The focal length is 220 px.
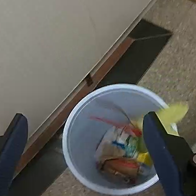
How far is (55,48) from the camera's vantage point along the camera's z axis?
56.1cm

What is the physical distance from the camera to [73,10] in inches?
20.81

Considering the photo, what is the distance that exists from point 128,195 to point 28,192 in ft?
1.123

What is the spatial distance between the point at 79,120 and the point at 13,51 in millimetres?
225

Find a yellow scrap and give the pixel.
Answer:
(176, 112)

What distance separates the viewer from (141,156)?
636 mm

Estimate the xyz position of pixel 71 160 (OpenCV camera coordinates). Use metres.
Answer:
(-0.057, 0.137, 0.469)

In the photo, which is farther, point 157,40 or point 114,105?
point 157,40

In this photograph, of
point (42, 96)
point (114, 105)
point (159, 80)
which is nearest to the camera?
point (114, 105)

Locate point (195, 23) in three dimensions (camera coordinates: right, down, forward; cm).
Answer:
(41.8, -30.2, 84.1)

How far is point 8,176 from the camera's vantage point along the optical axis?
8.6 centimetres

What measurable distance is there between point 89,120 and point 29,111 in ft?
0.605

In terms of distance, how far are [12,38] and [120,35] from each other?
0.464 meters

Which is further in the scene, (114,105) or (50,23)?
(114,105)

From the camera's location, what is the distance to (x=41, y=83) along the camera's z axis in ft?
1.962

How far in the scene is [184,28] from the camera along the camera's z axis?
844 millimetres

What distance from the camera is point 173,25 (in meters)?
0.859

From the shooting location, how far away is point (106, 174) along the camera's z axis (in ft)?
2.086
